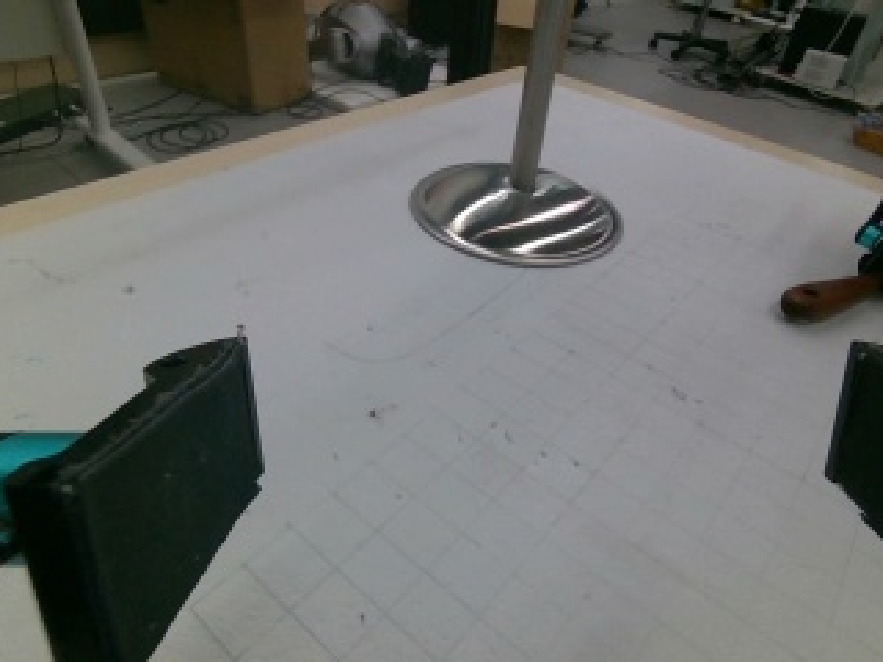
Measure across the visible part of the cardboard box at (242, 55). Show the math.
Actual size ≈ 59.2 cm
Edge pixels: (153, 55), (307, 55)
Apparent size = 307 − 153 = 154 px
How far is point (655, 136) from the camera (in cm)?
58.6
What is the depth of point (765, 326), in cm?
35.0
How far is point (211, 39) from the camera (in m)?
2.050
